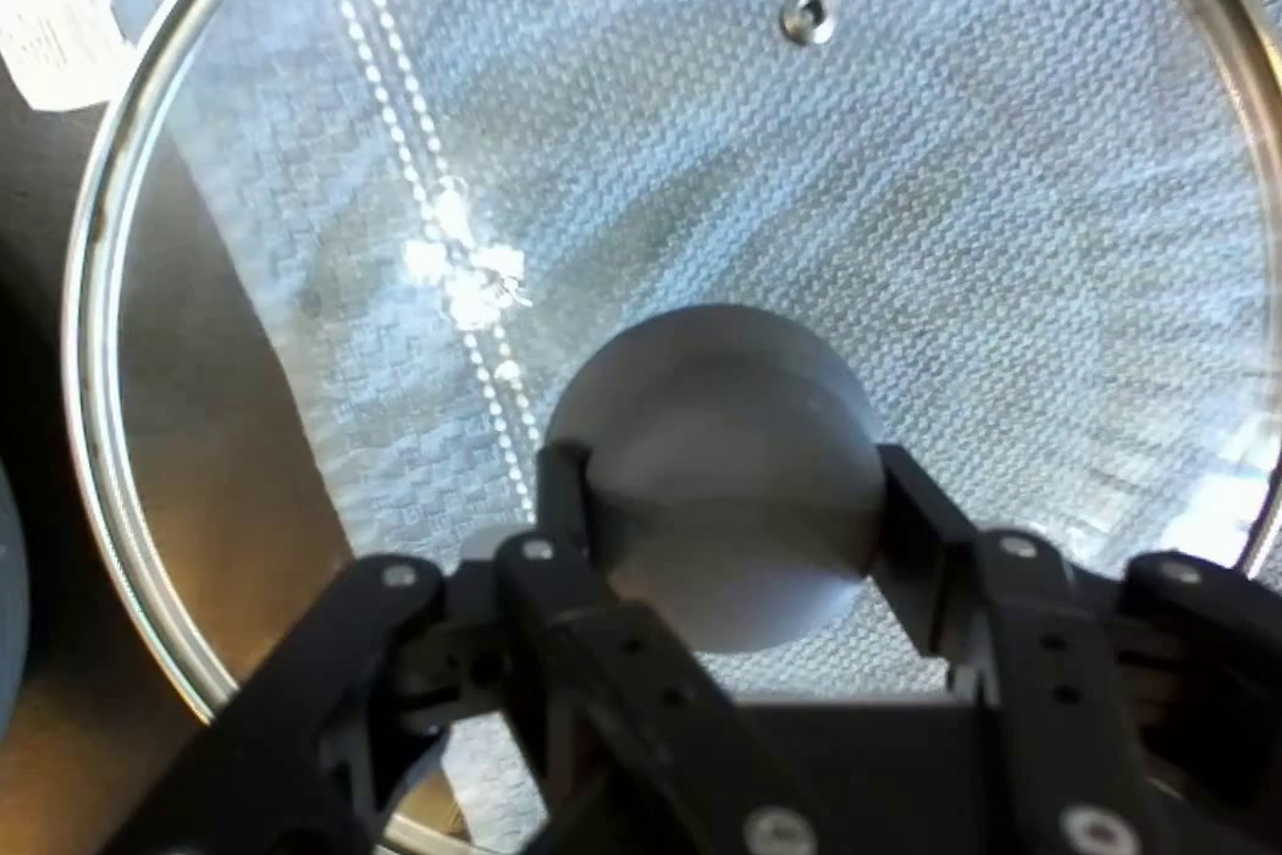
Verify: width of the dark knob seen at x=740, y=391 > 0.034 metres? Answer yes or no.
yes
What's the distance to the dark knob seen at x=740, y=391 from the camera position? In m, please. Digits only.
0.147
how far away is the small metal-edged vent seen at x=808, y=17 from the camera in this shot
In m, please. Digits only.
0.242
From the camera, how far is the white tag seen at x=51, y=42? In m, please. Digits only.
0.236
